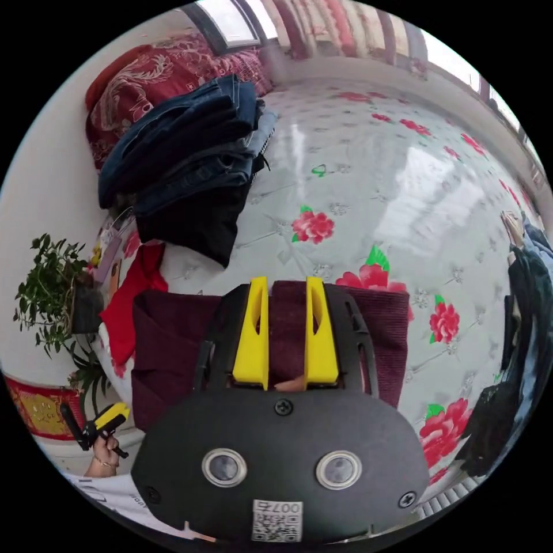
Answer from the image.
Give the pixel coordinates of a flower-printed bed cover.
402,172

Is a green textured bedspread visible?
No

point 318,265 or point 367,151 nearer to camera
point 318,265

